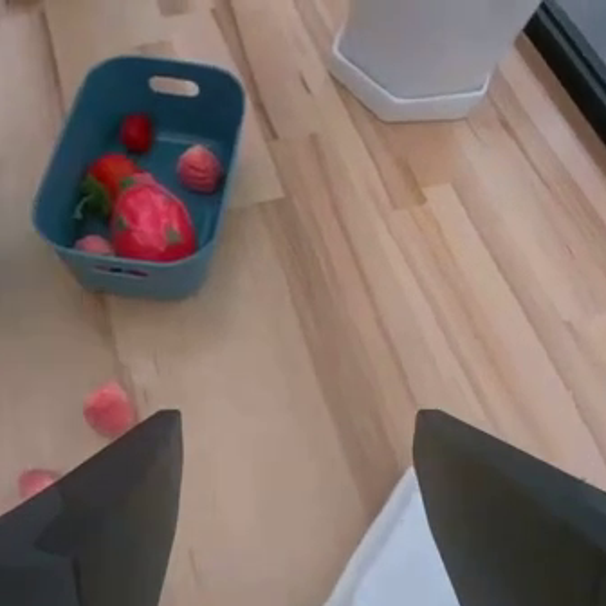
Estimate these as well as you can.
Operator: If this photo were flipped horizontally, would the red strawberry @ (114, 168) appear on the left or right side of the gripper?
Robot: right
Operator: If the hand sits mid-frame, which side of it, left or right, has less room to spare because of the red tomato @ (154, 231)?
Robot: left
